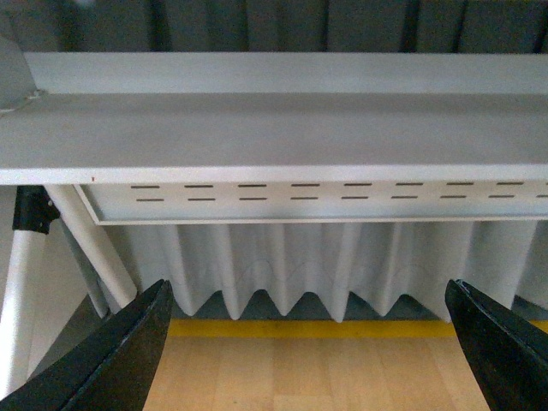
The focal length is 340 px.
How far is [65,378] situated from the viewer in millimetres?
63

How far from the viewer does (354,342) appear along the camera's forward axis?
0.75 m

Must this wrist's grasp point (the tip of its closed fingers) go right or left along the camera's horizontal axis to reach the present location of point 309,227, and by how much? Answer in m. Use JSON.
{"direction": "right", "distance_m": 0.068}

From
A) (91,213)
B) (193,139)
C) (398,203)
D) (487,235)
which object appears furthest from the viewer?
(487,235)

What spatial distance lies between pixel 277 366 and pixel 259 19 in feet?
2.15

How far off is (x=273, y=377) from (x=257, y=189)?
39.8cm

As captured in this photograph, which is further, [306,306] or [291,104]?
[306,306]

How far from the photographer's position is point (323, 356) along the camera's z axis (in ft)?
2.41

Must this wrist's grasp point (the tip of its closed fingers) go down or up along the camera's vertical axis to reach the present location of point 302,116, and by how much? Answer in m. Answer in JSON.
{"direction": "up", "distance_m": 0.163}

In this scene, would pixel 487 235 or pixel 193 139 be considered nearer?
pixel 193 139

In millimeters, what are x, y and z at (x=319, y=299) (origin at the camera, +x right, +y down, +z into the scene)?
(108, 209, 804)

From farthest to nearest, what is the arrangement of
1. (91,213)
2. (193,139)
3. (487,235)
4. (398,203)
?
1. (487,235)
2. (398,203)
3. (91,213)
4. (193,139)

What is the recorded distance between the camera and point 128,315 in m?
0.08

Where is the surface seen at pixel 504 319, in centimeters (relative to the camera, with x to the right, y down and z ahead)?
(5.3, 2.5, 7.8)

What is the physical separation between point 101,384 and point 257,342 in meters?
0.73

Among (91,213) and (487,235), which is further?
(487,235)

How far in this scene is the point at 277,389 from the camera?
68.5 centimetres

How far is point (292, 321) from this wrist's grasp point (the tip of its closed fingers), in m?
0.72

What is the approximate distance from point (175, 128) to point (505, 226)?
2.207 feet

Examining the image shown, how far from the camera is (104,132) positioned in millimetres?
489

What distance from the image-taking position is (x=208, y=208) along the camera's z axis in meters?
0.61

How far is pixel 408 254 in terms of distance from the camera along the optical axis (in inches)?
29.35

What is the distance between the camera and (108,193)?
570 mm

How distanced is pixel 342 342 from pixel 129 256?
498 mm

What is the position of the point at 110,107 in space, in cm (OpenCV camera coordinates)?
(-25.5, -16.1, 53.2)

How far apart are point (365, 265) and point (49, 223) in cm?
62.6

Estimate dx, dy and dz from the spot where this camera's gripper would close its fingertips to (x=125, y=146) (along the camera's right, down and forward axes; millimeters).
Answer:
(-207, -106, 354)
